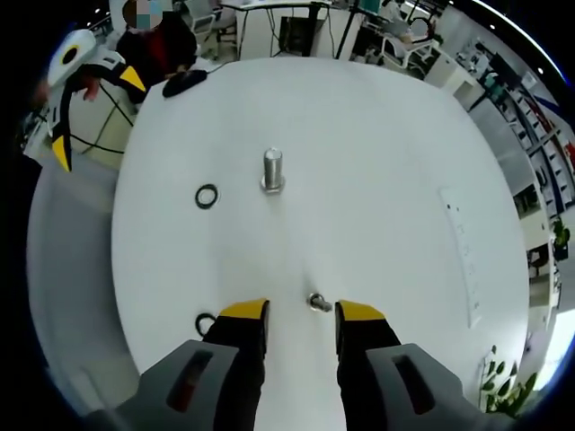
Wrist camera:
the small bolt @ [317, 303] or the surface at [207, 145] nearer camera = small bolt @ [317, 303]
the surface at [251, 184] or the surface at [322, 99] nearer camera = surface at [251, 184]
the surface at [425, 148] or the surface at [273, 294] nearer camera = surface at [273, 294]
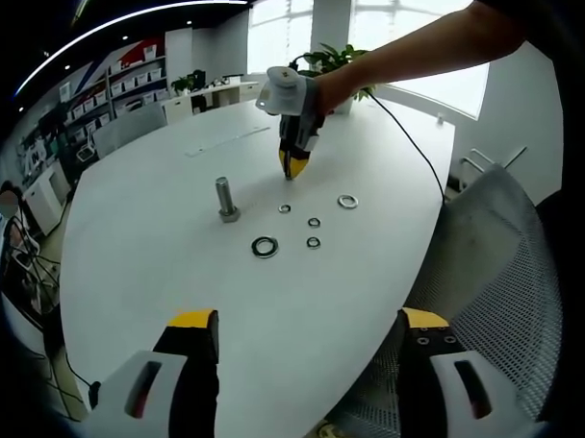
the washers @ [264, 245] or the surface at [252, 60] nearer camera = washers @ [264, 245]
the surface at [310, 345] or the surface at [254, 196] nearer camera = surface at [310, 345]
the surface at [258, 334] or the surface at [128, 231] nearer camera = surface at [258, 334]
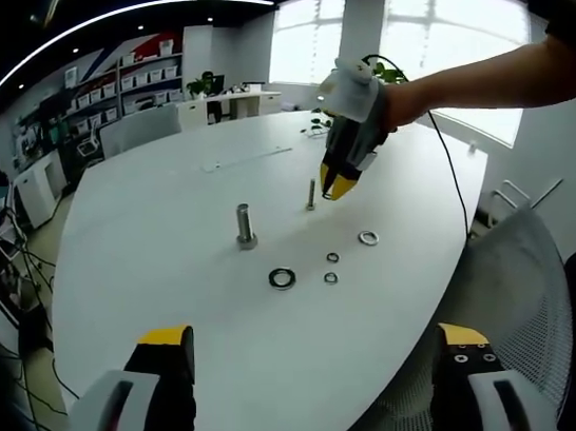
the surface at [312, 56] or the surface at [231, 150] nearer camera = surface at [231, 150]
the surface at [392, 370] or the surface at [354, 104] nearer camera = surface at [392, 370]
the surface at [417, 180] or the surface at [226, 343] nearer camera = surface at [226, 343]
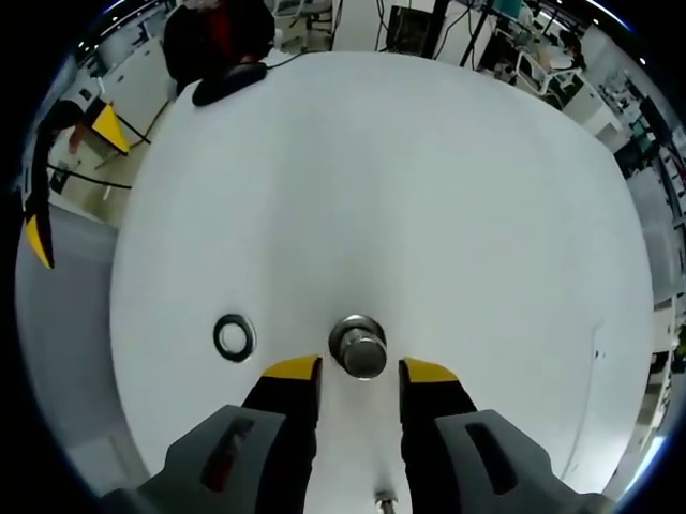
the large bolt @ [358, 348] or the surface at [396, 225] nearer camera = large bolt @ [358, 348]
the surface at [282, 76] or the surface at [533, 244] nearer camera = surface at [533, 244]
